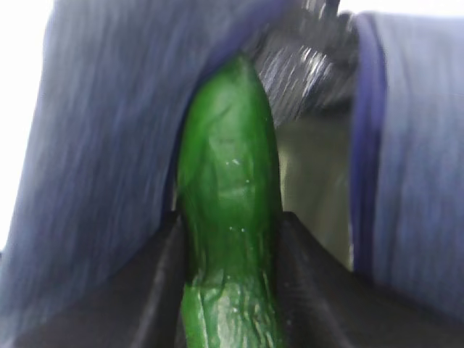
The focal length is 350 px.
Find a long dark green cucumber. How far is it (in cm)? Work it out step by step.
Position in the image: (228, 210)
Edge pixels: (178, 202), (280, 202)
Apparent span = 280 - 178 = 102 px
Physical span: about 3.2 cm
Distance from the camera = focal length * physical span / apparent span = 350 * 3.2 / 102 = 11.0 cm
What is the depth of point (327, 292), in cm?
7.3
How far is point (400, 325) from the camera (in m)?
0.061
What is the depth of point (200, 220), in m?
0.105
